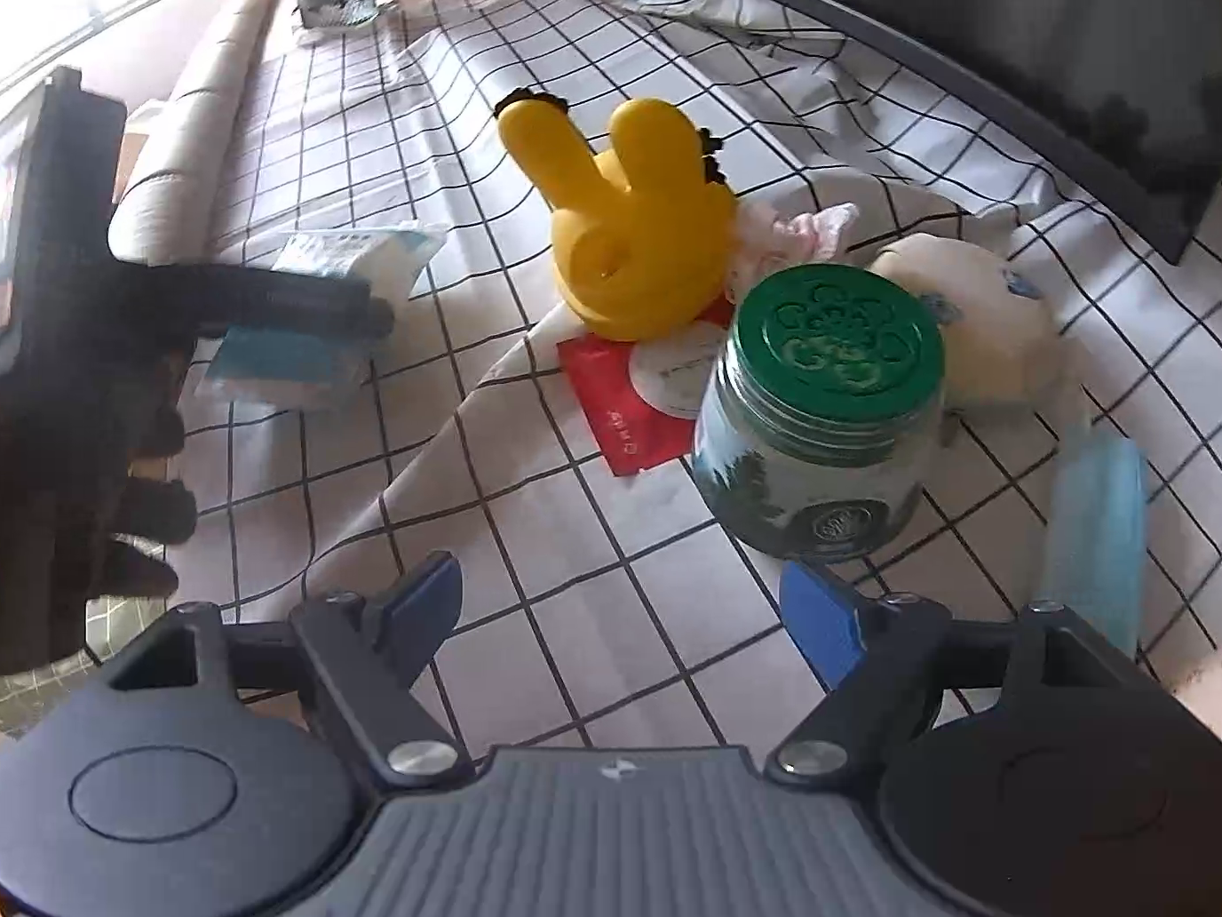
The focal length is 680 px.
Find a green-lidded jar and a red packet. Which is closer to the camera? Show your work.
Green-lidded jar: pixel (820, 419), depth ≈ 16.3 cm
Red packet: pixel (637, 391), depth ≈ 27.0 cm
Compare the depths: 16.3 < 27.0
Closer to the camera: green-lidded jar
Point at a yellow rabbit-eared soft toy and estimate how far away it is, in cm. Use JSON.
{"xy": [642, 215], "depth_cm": 24.6}
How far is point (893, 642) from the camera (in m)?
0.08
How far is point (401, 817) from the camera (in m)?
0.05
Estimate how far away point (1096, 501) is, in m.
0.21
